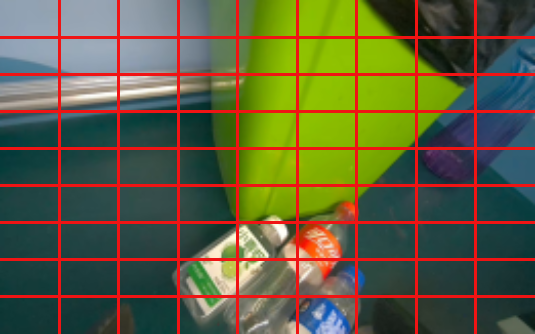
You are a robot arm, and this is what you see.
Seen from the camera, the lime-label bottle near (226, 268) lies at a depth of 0.28m.
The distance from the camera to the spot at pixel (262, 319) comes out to 0.25m.
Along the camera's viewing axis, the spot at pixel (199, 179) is 0.39m out.
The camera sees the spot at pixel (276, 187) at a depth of 0.30m.
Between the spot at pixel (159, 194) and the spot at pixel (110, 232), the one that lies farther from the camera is the spot at pixel (159, 194).
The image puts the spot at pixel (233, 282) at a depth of 0.27m.
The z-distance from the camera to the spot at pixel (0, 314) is 0.23m.
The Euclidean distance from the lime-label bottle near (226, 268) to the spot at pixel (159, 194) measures 0.16m.
